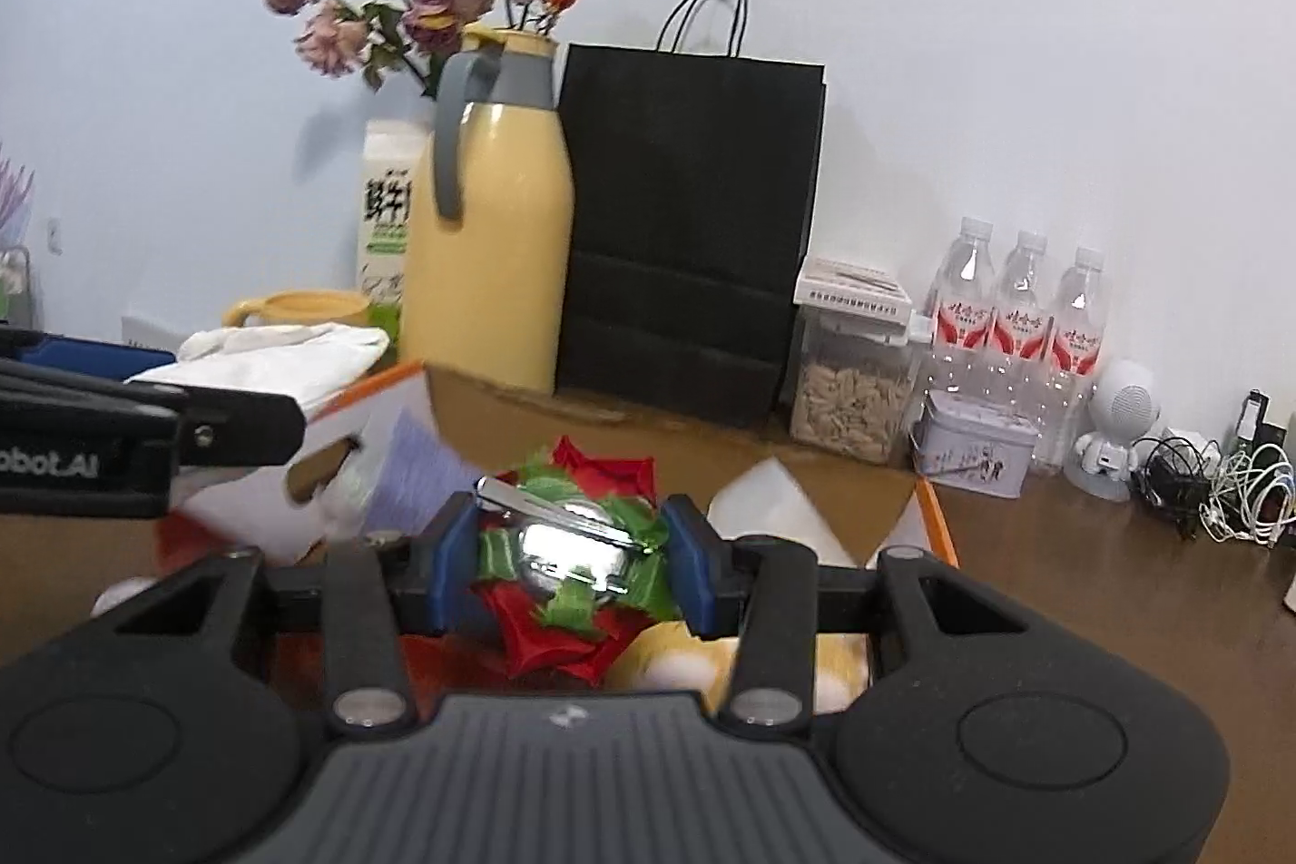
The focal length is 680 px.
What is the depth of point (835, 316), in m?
0.527
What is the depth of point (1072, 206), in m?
0.536
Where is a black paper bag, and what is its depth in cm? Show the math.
Location: (693, 154)
Endpoints: (659, 405), (697, 55)
Apparent size = √((697 - 659)² + (405 - 55)²) = 352 px
True size ≈ 32.8 cm
Distance from the camera = focal length · true size / apparent size = 680 · 32.8 / 352 = 63.4 cm
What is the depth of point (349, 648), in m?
0.066
